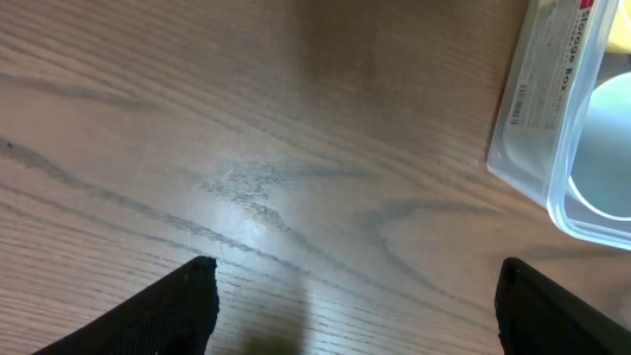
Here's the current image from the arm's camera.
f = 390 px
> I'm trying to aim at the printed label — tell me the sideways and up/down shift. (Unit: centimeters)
right: 10.8 centimeters; up: 2.0 centimeters
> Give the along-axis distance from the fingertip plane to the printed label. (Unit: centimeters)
roughly 13.5 centimeters
